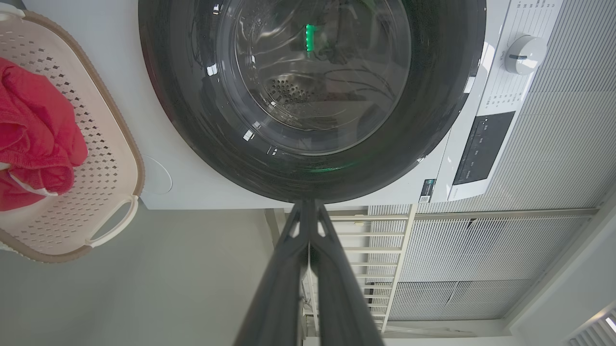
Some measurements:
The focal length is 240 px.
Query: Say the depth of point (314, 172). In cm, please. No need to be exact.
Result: around 43 cm
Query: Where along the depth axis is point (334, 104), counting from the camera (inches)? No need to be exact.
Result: around 17 in
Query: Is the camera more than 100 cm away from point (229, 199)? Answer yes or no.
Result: no
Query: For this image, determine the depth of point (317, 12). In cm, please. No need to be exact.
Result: around 35 cm
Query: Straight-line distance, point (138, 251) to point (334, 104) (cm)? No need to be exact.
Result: around 59 cm
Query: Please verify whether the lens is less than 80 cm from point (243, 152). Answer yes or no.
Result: yes
